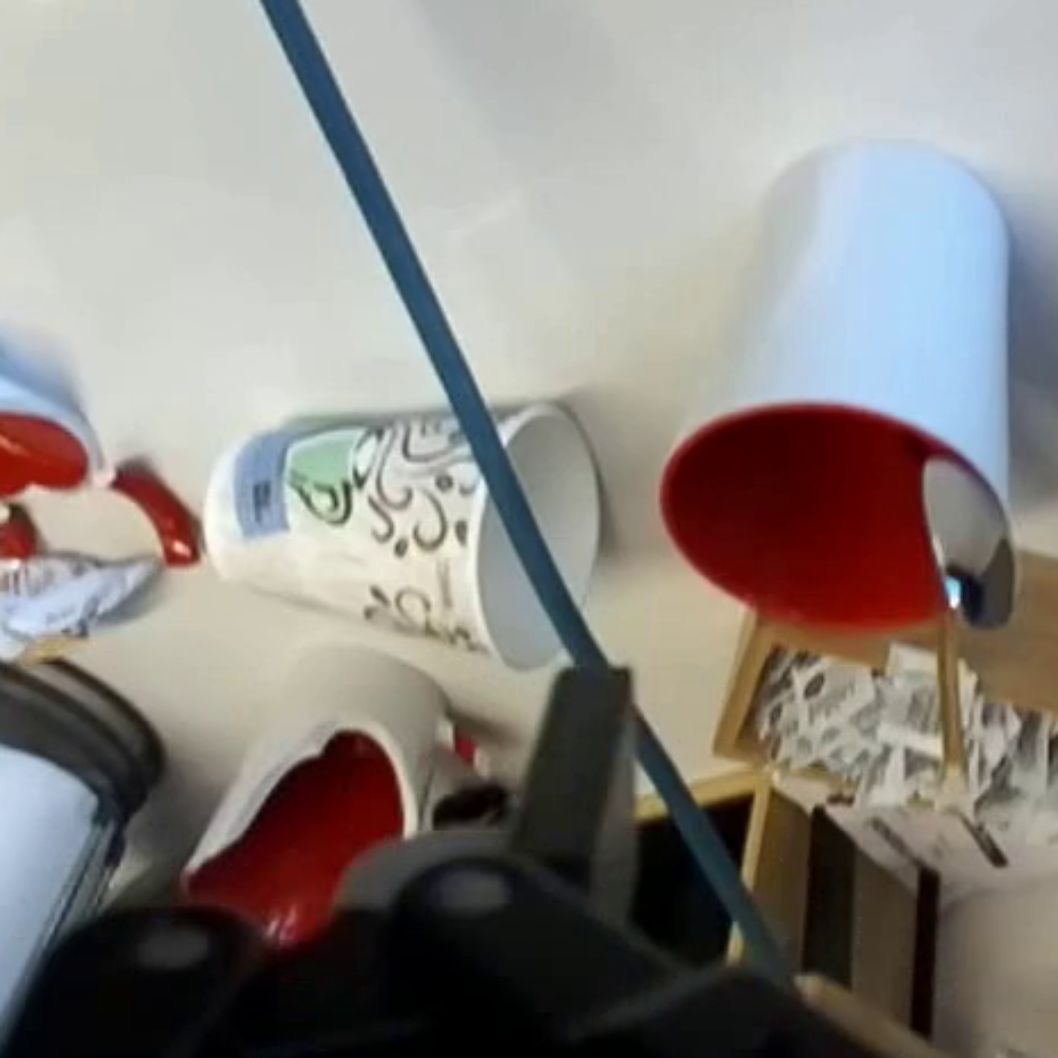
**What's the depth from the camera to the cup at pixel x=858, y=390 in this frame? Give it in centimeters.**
The depth is 39 cm.

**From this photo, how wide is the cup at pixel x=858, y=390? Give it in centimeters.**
roughly 7 cm

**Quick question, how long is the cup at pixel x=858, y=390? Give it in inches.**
around 5 in

